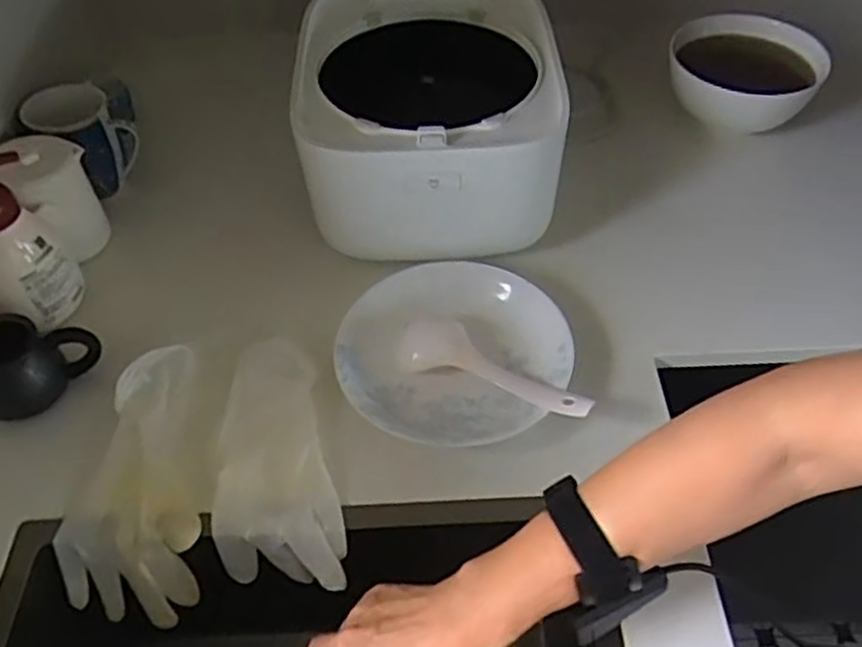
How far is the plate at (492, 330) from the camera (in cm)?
62.7
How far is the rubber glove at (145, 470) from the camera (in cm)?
59.7
